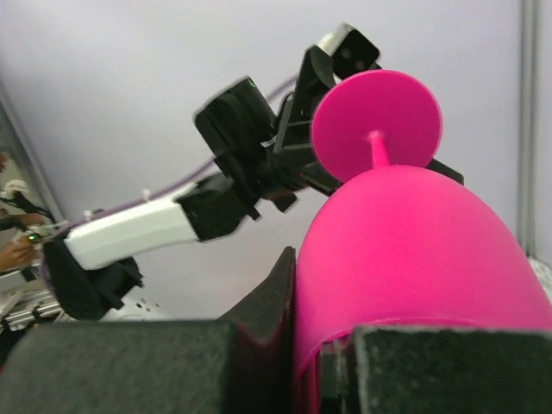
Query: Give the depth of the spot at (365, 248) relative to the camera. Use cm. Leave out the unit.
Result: 9.1
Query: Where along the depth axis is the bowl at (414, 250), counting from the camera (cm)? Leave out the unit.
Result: 8.5
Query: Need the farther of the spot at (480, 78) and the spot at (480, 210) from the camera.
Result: spot at (480, 78)
